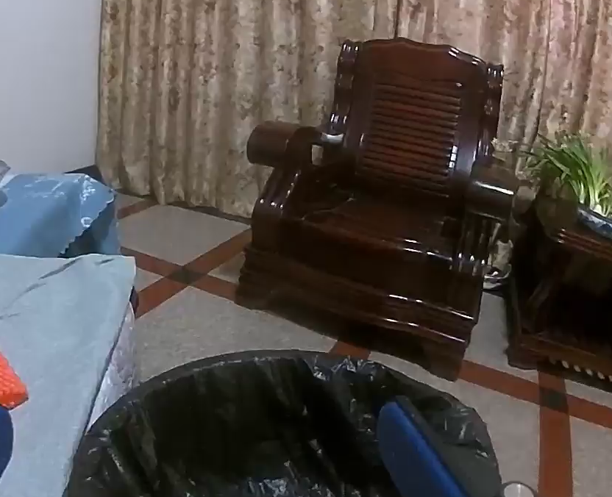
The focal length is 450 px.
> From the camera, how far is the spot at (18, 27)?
around 1.79 m
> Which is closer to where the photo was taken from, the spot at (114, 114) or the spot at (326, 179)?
the spot at (326, 179)
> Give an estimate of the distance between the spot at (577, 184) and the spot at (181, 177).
around 2.00 m
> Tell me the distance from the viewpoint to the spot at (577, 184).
around 1.39 m
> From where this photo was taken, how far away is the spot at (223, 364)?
around 0.44 m
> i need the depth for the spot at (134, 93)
around 2.40 m
